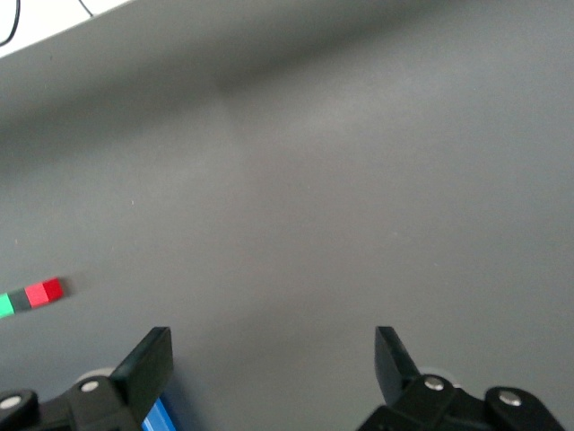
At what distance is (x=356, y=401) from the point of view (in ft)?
2.025

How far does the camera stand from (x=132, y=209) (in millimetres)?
609

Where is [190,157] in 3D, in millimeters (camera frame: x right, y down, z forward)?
(-169, -102, 594)

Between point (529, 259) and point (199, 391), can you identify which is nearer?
point (529, 259)

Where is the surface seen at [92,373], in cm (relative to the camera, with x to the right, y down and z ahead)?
(-36.8, 29.4, 64.4)

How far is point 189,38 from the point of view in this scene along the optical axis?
1.884ft

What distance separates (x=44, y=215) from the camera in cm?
62.1

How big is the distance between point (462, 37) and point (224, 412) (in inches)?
30.04

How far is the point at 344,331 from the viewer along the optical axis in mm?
606

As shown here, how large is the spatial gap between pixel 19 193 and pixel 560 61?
939mm

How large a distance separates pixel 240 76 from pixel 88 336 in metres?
0.544

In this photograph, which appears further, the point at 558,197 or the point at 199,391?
the point at 199,391

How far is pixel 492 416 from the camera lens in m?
0.092

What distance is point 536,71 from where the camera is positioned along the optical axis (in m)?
0.546

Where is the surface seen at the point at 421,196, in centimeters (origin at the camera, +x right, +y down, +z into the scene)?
(22.1, -3.4, 57.6)

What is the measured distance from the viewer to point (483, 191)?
569 mm

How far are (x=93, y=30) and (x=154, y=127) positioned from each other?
192 millimetres

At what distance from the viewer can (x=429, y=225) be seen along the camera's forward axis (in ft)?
1.903

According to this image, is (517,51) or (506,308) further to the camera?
(506,308)

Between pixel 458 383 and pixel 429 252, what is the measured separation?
240 millimetres

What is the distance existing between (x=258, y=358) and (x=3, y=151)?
23.15 inches
